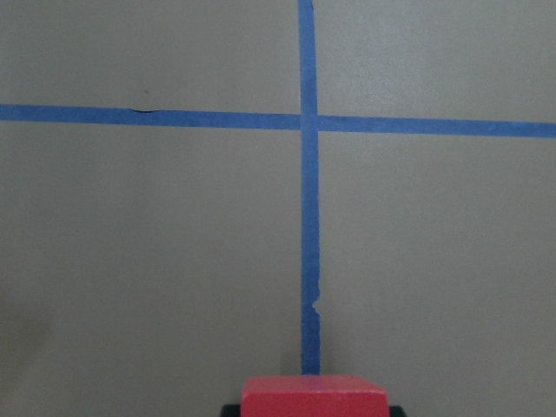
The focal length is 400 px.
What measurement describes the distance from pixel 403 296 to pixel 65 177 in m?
0.196

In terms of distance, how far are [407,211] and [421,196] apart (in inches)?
0.49

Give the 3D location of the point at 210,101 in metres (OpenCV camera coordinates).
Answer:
(-0.040, -0.063, 0.237)

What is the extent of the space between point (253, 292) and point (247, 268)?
13 millimetres

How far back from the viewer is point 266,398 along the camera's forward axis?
0.135 metres

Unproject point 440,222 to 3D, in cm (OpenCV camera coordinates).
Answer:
(9.2, 0.9, 22.6)

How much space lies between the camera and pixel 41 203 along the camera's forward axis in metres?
0.217

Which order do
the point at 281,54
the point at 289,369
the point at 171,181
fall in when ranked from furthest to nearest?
1. the point at 281,54
2. the point at 171,181
3. the point at 289,369

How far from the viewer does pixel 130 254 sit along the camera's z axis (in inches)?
8.38

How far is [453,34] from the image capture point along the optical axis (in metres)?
0.258

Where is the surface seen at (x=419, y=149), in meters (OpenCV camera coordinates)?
(0.083, -0.034, 0.237)

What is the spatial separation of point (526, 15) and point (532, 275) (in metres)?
0.173

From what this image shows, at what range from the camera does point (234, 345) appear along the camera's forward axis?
8.04 inches

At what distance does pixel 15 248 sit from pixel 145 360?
0.300 feet

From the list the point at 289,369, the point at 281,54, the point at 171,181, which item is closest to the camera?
the point at 289,369

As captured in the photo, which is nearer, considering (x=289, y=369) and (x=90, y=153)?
(x=289, y=369)

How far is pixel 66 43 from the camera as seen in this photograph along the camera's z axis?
0.242m

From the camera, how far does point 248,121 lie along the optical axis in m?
0.235

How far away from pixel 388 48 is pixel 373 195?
3.86 inches

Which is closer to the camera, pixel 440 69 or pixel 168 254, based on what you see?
pixel 168 254

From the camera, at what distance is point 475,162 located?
23.7 cm

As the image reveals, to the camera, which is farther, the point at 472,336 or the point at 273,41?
the point at 273,41

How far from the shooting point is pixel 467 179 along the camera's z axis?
0.766 ft
